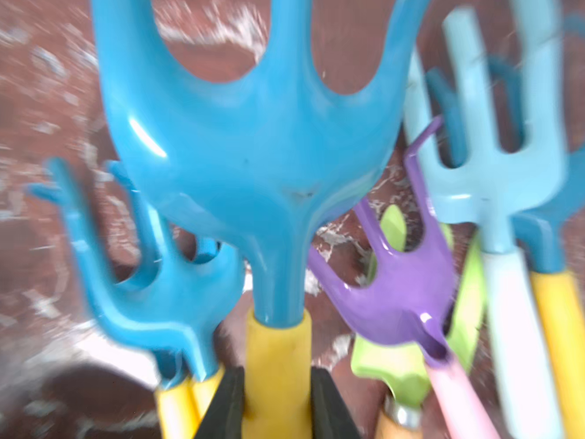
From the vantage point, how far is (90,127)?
15.1 cm

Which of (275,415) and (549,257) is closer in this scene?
(275,415)

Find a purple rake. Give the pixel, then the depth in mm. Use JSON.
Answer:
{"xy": [394, 293], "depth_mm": 151}

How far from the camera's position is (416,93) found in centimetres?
15.5

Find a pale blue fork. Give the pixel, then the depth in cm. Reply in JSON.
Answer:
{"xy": [501, 167], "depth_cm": 15.3}

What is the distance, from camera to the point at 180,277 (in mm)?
147

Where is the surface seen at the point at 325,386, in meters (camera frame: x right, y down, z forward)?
(0.009, 0.043, 0.084)

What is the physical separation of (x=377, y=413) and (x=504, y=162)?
14.8cm

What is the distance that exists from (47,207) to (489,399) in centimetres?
27.4

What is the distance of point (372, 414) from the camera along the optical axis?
184mm

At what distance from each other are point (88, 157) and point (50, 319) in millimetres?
88

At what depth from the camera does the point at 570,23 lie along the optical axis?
0.563ft

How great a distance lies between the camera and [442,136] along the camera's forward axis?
16.4 centimetres

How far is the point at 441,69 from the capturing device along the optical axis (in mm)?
167

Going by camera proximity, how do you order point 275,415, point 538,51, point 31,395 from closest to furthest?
1. point 275,415
2. point 538,51
3. point 31,395

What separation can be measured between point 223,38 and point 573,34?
192 mm

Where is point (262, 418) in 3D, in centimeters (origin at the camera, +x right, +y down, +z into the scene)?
(-0.8, 4.7, 7.6)

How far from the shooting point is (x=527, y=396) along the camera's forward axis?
0.166 meters

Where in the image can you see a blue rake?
(258,150)

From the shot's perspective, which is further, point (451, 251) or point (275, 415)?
point (451, 251)
